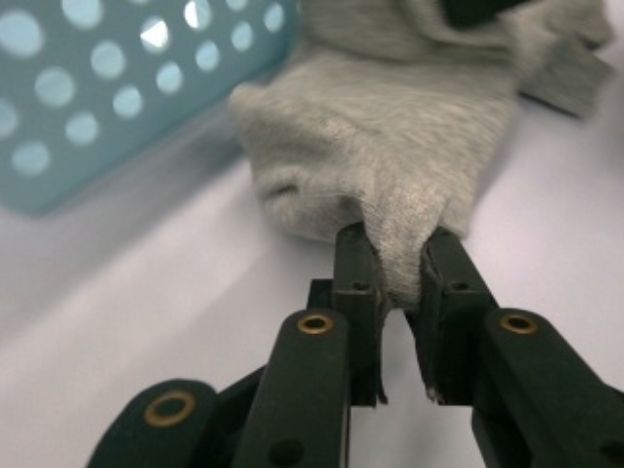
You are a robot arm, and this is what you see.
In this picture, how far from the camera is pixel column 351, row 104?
Close to 12.5cm.

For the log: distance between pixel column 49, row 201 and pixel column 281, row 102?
Straight line: 8.2cm.

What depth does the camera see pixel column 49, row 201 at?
Approximately 13.5cm.

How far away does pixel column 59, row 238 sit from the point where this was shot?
Looks like 13.4cm.

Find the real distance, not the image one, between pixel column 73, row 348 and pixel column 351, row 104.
approx 10.3cm

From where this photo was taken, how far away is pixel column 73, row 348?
Pixel column 73, row 348 sits about 11.9cm away.

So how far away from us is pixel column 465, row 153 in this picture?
Its depth is about 12.0cm.

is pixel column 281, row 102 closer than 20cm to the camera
yes

